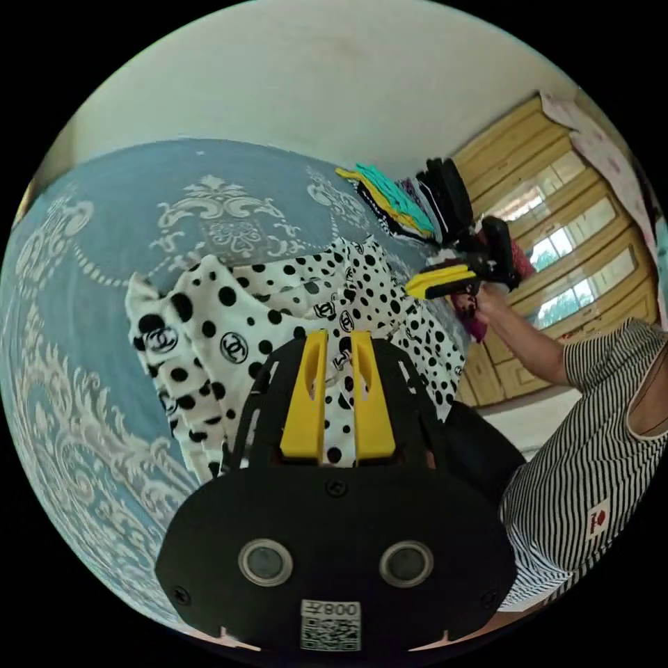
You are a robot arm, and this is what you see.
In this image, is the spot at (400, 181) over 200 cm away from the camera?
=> no
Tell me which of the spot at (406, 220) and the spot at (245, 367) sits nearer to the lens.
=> the spot at (245, 367)
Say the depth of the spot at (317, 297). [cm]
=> 38.7 cm
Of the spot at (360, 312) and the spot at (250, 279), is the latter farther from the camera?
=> no
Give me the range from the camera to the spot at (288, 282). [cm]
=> 35.9 cm
